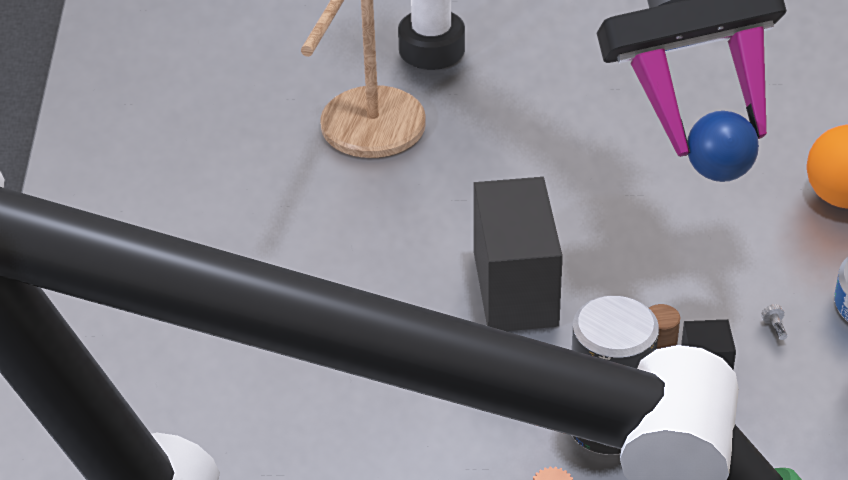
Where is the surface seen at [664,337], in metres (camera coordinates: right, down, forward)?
(0.198, 0.080, 1.428)

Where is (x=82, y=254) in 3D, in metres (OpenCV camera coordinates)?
(-0.197, 0.008, 1.004)

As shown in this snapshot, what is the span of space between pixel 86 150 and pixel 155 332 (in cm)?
26.9

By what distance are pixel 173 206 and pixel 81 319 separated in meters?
0.16

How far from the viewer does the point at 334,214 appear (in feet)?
5.32

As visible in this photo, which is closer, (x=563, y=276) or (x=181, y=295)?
(x=181, y=295)

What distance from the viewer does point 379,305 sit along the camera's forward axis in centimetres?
103.8

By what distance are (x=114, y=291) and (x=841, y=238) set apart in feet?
2.63

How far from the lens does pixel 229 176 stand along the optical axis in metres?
1.67

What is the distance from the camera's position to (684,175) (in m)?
1.65

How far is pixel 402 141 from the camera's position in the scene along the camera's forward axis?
1.68 m

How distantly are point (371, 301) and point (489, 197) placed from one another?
48.0 cm

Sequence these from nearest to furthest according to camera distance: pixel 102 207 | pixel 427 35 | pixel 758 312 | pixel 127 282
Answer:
pixel 127 282 → pixel 758 312 → pixel 102 207 → pixel 427 35

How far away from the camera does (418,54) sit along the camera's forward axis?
176.9 centimetres

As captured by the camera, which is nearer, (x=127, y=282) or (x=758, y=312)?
(x=127, y=282)

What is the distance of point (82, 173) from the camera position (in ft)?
5.49

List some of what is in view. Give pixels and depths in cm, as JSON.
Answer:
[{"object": "bolt", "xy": [775, 319], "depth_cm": 148.9}]

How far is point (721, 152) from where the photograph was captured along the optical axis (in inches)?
53.42
